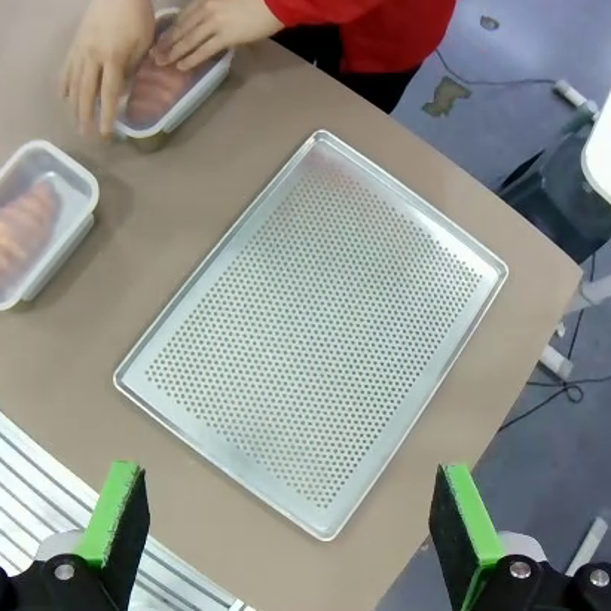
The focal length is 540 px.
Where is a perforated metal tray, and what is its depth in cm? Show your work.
Position in the image: (299, 354)
Endpoints: (217, 464), (418, 197)
Size in pixels = sqrt((418 - 217)^2 + (464 - 197)^2) = 334 px
Real size: about 40.7 cm
Distance from the camera = focal length * real size / size in pixels = 540 * 40.7 / 334 = 65.8 cm
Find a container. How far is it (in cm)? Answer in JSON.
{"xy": [28, 220], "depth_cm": 57.9}
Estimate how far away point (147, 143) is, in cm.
61.0
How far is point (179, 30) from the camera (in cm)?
57.5
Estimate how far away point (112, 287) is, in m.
0.608
